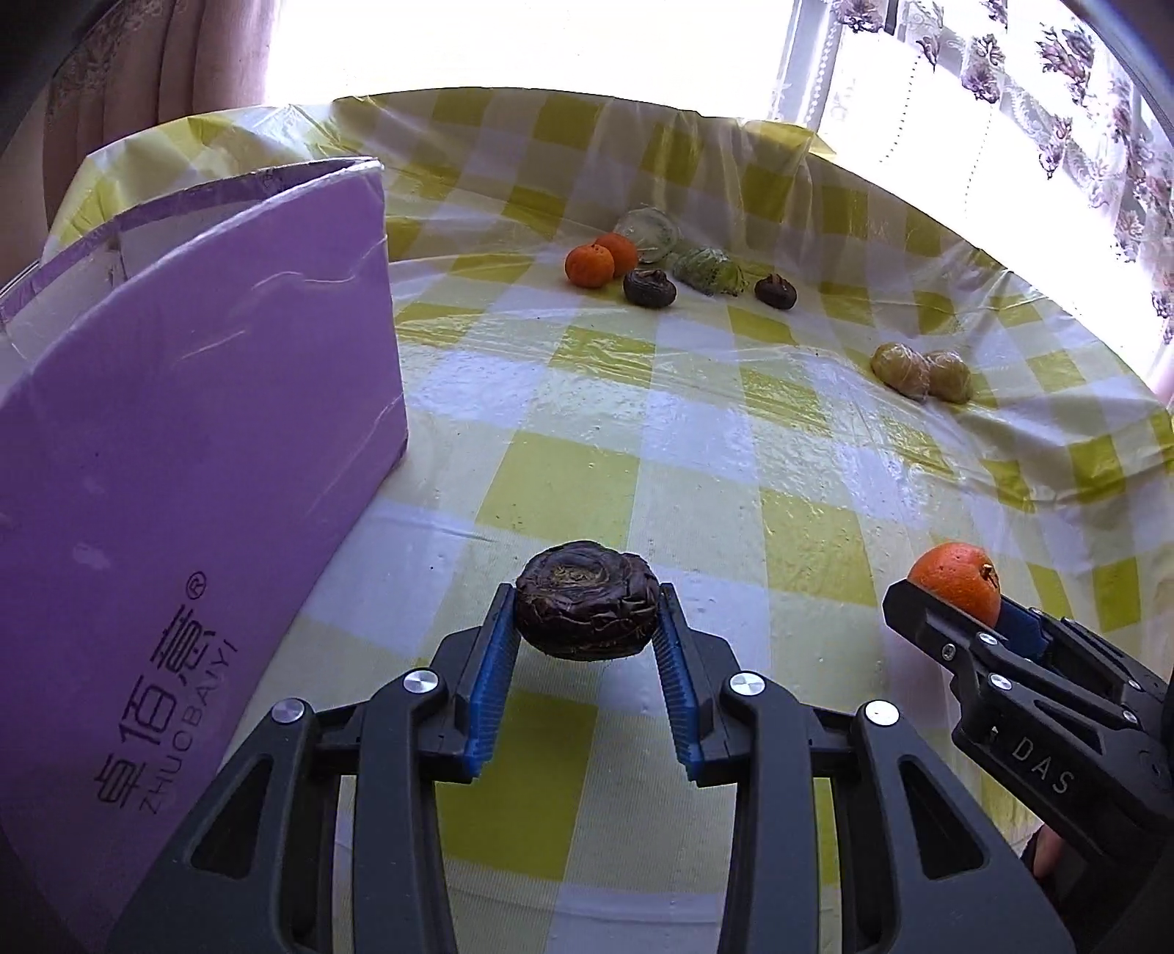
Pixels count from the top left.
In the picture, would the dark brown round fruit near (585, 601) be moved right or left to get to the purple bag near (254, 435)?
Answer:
left
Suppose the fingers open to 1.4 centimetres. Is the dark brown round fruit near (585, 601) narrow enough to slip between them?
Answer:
no
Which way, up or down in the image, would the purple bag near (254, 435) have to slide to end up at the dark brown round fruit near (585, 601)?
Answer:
down
